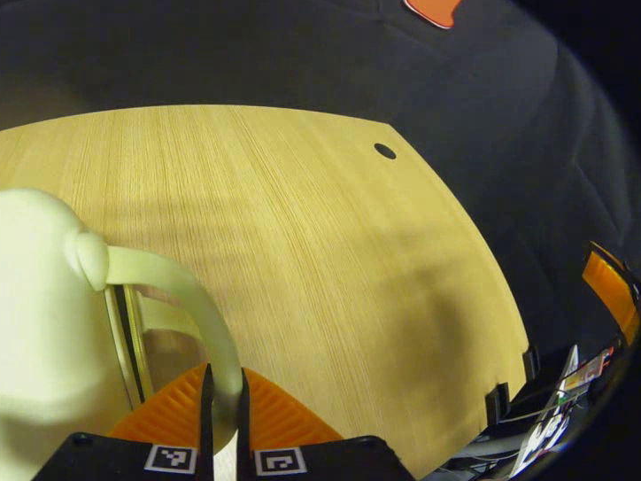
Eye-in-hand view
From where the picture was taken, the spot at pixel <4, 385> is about 0.052m away.
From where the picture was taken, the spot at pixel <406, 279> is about 0.375m away.
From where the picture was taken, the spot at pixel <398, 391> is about 0.274m away.
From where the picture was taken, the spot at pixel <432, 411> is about 0.273m away.
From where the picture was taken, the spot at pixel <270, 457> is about 0.063m away.
